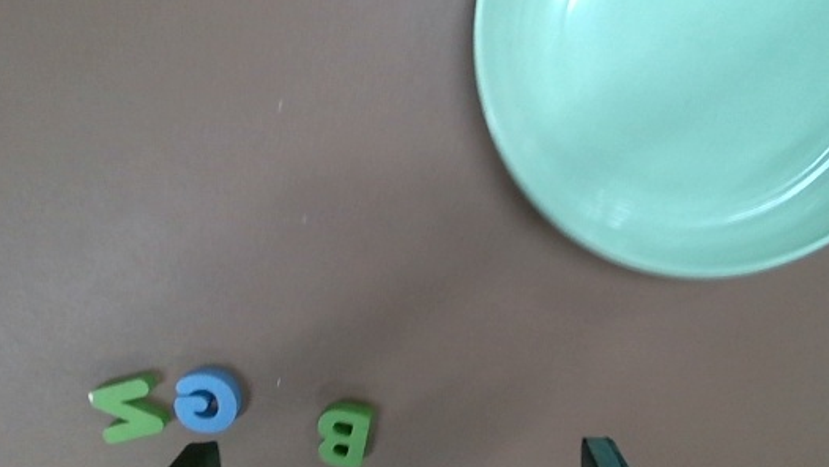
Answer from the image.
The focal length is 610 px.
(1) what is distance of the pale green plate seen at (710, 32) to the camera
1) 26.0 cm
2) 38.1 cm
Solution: 1
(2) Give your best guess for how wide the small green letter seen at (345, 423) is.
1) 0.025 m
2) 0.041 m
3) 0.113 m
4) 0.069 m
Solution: 1
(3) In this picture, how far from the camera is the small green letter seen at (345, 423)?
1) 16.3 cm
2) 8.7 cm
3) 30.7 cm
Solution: 3
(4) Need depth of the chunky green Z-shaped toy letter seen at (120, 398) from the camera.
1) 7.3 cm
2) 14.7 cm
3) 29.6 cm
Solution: 3
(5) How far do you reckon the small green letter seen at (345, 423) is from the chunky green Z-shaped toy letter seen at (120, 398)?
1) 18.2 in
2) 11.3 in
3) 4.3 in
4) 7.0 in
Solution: 3
